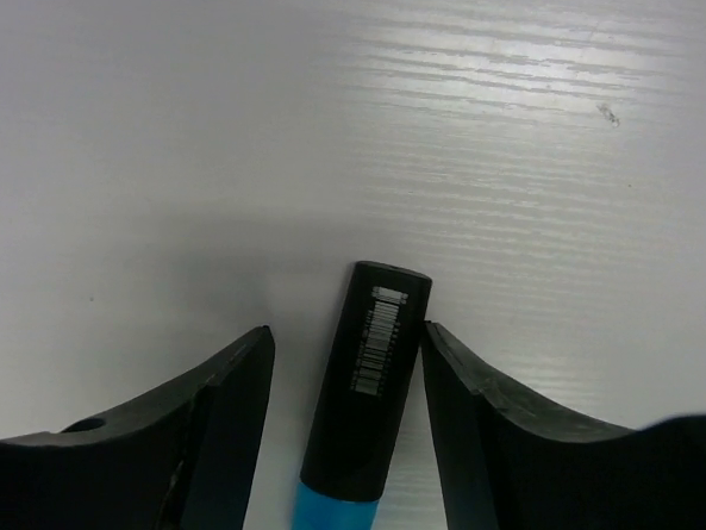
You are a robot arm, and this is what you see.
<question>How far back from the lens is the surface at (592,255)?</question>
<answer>Maybe 0.141 metres.</answer>
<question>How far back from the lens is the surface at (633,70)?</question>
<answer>Maybe 0.130 metres.</answer>
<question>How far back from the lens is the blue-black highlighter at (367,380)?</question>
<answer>Maybe 0.136 metres.</answer>
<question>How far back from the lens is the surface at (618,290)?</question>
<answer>Maybe 0.142 metres.</answer>
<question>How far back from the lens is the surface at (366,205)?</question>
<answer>Maybe 0.141 metres.</answer>
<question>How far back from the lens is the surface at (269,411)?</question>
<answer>Maybe 0.156 metres.</answer>
